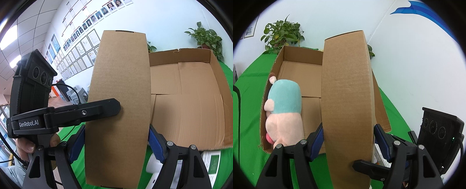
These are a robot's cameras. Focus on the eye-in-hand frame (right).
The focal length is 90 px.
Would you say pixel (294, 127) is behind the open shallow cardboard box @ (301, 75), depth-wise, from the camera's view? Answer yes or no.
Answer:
no
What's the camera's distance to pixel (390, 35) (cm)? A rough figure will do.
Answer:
around 81 cm
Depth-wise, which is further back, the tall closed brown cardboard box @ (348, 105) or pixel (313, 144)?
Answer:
the tall closed brown cardboard box @ (348, 105)
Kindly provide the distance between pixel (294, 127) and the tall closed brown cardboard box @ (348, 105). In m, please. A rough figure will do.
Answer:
around 0.14 m
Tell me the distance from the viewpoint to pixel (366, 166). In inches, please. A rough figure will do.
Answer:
around 3 in
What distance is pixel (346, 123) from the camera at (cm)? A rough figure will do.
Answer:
around 10 cm
